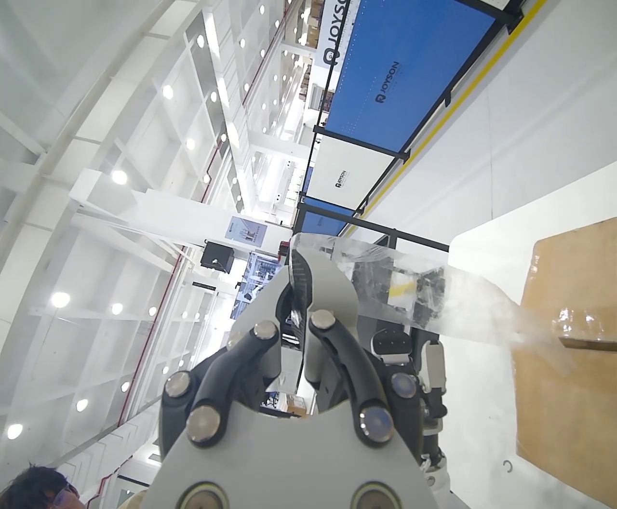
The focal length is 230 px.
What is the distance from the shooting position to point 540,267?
9.77 inches

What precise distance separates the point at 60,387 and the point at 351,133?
5.179 metres

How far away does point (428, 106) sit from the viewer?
6.894 ft

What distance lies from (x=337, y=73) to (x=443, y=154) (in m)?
1.236

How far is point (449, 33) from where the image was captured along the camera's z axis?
1537 mm

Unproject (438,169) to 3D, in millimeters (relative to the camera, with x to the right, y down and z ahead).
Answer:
(1162, -754, 1930)

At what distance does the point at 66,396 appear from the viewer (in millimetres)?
3184

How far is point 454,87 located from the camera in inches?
74.55

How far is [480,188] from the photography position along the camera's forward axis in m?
1.404

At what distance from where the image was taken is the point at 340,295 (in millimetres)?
97

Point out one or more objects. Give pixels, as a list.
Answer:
- clear tape strip [434,298]

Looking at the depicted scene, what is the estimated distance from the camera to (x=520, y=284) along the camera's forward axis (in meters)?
0.433

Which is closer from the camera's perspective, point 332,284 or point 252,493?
point 252,493

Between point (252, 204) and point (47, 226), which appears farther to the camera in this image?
point (252, 204)

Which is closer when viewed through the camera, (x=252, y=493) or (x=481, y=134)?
(x=252, y=493)

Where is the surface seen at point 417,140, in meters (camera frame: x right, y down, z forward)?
(1.250, -1.284, 2.463)

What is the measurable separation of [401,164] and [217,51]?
354.6 centimetres

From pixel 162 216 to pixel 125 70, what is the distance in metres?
1.799
